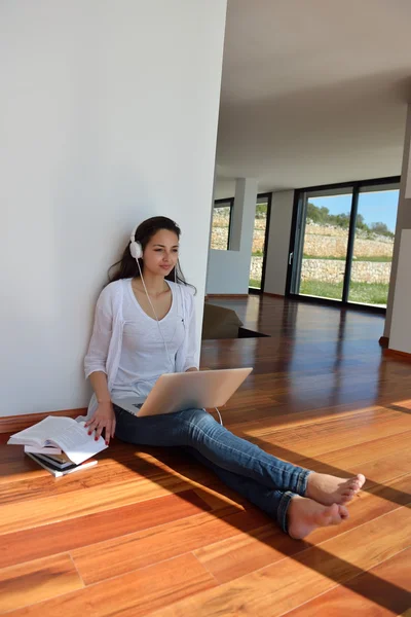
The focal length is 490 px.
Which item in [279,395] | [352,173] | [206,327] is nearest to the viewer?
[279,395]

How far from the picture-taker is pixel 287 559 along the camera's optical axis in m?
1.31

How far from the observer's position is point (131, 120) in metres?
2.20

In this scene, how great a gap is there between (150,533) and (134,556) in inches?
4.8

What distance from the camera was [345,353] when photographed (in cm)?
454

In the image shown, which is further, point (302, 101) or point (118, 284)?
point (302, 101)

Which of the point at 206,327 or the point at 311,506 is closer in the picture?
the point at 311,506

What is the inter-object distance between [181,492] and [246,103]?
199 inches

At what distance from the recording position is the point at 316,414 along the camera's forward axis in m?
2.61

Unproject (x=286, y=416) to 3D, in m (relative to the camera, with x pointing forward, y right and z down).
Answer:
(2.53, 0.42, 0.56)

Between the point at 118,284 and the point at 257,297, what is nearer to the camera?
the point at 118,284

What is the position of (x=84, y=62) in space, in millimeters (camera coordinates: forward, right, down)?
(2055, -505, -1030)

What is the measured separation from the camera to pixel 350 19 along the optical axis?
3.55 metres

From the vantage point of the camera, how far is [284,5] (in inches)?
135

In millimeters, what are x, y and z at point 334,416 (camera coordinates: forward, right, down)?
(2596, 682, 573)

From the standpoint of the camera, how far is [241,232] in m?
9.98

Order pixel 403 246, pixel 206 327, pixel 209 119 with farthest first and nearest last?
pixel 206 327 → pixel 403 246 → pixel 209 119

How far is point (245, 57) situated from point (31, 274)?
331 cm

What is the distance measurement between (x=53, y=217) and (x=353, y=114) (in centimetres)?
473

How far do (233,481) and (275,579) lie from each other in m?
0.41

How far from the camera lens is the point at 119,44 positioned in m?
2.13

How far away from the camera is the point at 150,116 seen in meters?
2.25

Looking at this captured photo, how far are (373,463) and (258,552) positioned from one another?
86 centimetres
